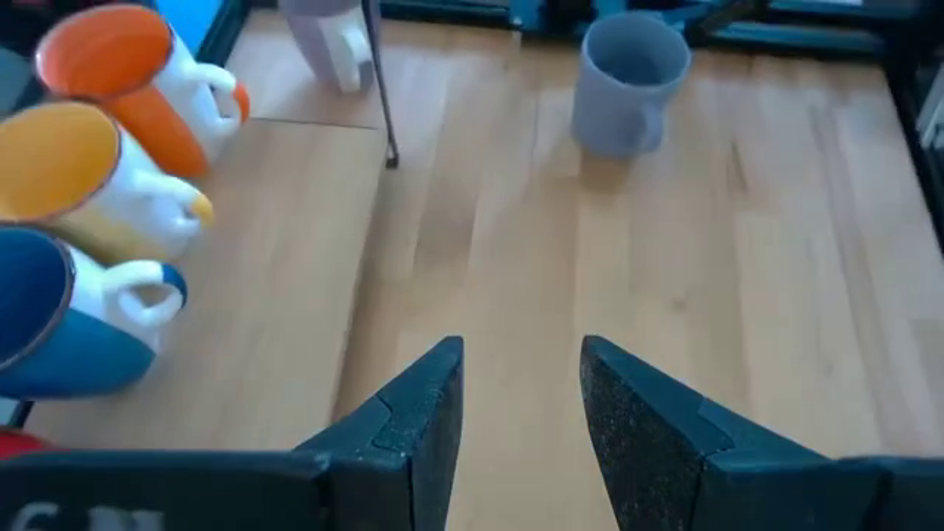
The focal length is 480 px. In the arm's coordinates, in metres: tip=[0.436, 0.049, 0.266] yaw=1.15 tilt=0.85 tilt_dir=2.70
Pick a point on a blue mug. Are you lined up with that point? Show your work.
Blue mug: at (80, 329)
Where the gripper would land if lowered vertically: (486, 473)
Offset right in the picture: about -0.220 m
Offset up in the picture: about 0.057 m
Picture right, in the arm's axes = (cos(yaw), sin(yaw)) = (cos(1.15), sin(1.15)) = (0.408, 0.913)
Picture up, in the arm's axes = (-sin(yaw), cos(yaw)) = (-0.913, 0.408)
Move = offset right * picture right + offset up * picture up = -0.220 * (0.408, 0.913) + 0.057 * (-0.913, 0.408) = (-0.142, -0.178) m
New position = tip + move = (0.436, 0.049) + (-0.142, -0.178) = (0.294, -0.129) m
Length of the move = sqrt((-0.142)^2 + (-0.178)^2) = 0.228 m
Lined up (within 0.02 m)? 0.228 >= 0.02, so no
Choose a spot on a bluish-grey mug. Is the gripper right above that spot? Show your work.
Bluish-grey mug: at (634, 50)
Where the gripper would land if lowered vertically: (486, 473)
Offset right in the picture: about 0.133 m
Offset up in the picture: about 0.334 m
Picture right, in the arm's axes = (cos(yaw), sin(yaw)) = (cos(1.15), sin(1.15)) = (0.408, 0.913)
Picture up, in the arm's axes = (-sin(yaw), cos(yaw)) = (-0.913, 0.408)
Move = offset right * picture right + offset up * picture up = 0.133 * (0.408, 0.913) + 0.334 * (-0.913, 0.408) = (-0.251, 0.258) m
New position = tip + move = (0.436, 0.049) + (-0.251, 0.258) = (0.185, 0.307) m
Length of the move = sqrt((-0.251)^2 + 0.258^2) = 0.360 m
Lined up (within 0.02 m)? 0.360 >= 0.02, so no
